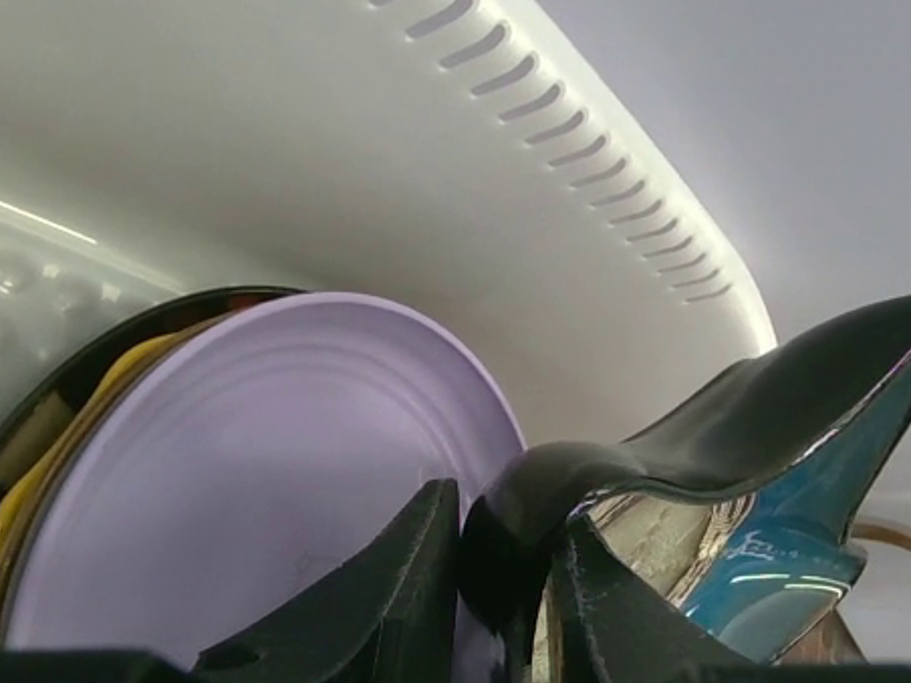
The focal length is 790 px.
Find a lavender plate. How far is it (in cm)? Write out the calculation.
Location: (267, 448)
Opposite edges: (6, 609), (460, 346)
Apparent size = √((460 - 6)² + (609 - 346)²) = 525 px
Real size ≈ 15.2 cm
Distance = focal length · real size / apparent size = 790 · 15.2 / 525 = 22.9 cm
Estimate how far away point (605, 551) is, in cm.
10.9
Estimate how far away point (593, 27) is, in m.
0.208
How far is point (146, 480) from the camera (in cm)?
19.0
